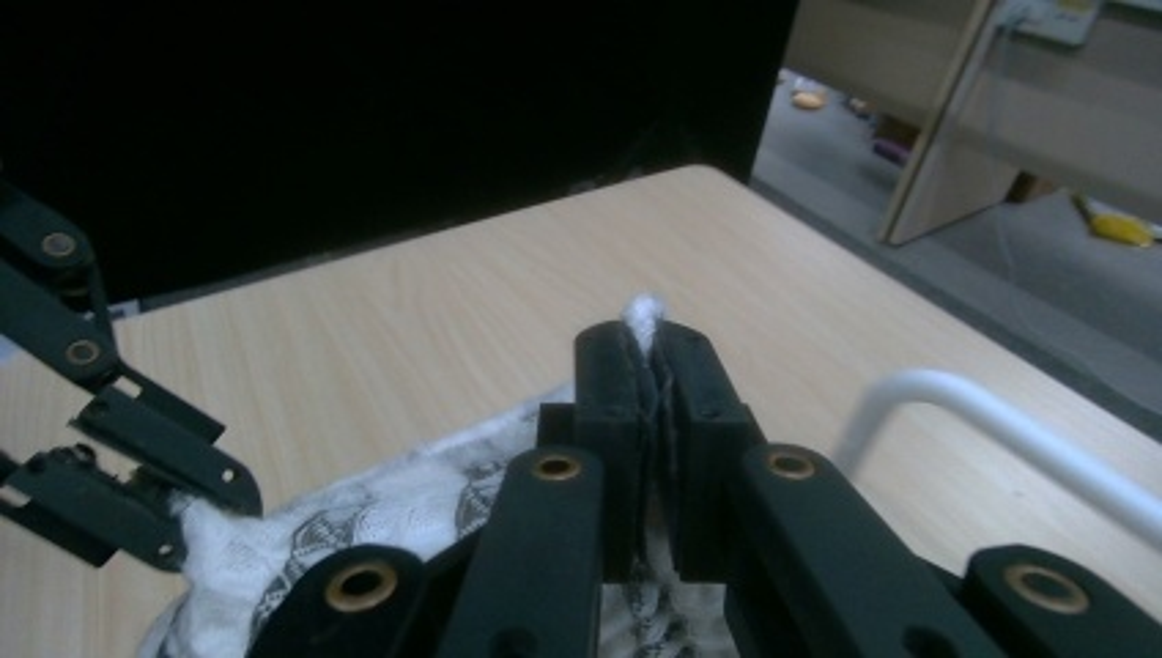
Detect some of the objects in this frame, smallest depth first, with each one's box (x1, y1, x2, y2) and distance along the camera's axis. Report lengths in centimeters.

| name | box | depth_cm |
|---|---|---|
| white curved tube | [833, 370, 1162, 551] | 33.1 |
| yellow object | [1072, 195, 1154, 247] | 177.3 |

